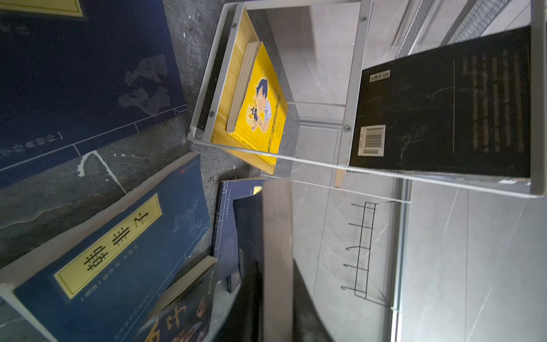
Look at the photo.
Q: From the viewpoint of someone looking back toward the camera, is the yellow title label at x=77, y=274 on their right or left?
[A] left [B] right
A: [B] right
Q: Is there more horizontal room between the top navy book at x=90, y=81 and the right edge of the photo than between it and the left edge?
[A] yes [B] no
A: [A] yes
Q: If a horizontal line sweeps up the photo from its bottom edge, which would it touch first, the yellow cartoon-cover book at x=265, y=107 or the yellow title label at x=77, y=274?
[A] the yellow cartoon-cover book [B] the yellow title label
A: [B] the yellow title label
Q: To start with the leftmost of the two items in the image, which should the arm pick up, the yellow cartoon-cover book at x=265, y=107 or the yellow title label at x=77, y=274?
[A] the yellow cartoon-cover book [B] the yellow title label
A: [B] the yellow title label
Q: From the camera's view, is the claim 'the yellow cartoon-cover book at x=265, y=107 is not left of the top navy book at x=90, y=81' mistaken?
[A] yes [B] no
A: [B] no
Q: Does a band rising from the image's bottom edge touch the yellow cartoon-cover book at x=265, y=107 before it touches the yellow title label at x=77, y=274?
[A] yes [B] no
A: [B] no
